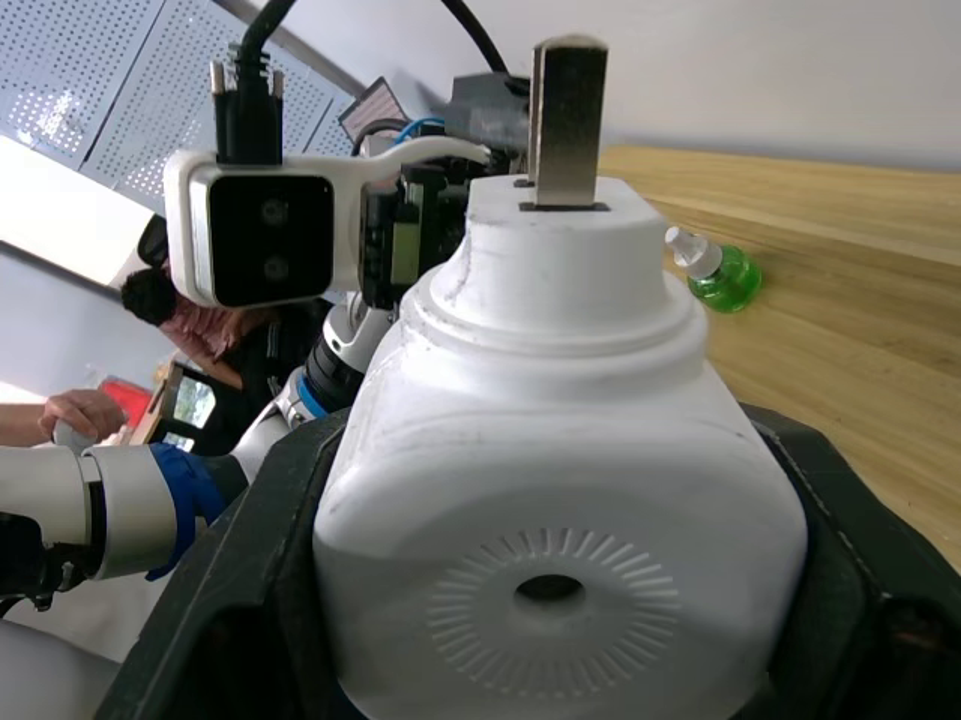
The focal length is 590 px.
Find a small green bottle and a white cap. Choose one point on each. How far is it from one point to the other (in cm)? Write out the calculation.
Small green bottle: pixel (723, 273), depth ≈ 41.5 cm
White cap: pixel (698, 255), depth ≈ 40.8 cm
Difference in the image plane ≈ 2.3 cm
Depth difference = 41.5 − 40.8 = 0.7 cm
Straight-line distance = √(difference in the image plane² + depth difference²) = √(2.3² + 0.7²) = 2.4 cm
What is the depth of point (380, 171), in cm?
20.5
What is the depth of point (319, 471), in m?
0.07
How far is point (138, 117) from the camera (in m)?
1.13
